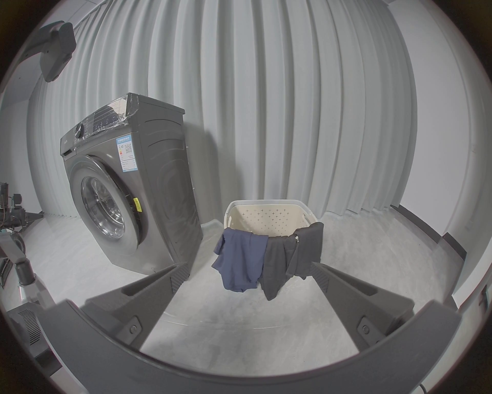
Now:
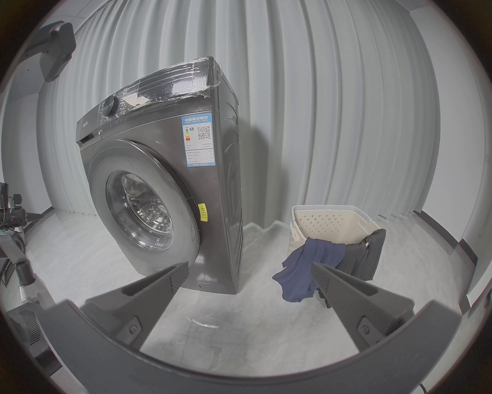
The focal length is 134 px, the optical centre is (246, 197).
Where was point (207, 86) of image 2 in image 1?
[126, 117]
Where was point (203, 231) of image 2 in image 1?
[141, 220]
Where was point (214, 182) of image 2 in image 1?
[139, 182]
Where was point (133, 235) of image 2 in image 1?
[100, 224]
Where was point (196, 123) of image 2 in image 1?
[124, 142]
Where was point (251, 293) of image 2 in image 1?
[200, 281]
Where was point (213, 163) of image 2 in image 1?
[136, 168]
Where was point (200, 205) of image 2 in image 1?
[135, 200]
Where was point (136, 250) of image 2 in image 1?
[103, 239]
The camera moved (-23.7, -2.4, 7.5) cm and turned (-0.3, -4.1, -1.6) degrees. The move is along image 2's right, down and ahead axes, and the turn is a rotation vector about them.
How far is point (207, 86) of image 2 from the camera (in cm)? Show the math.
Match in image 1: (126, 117)
Lens distortion: too large to triangulate
Depth by eye ≈ 20.1 cm
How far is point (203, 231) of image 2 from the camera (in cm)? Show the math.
Match in image 1: (141, 220)
Lens distortion: too large to triangulate
Depth by eye ≈ 36.4 cm
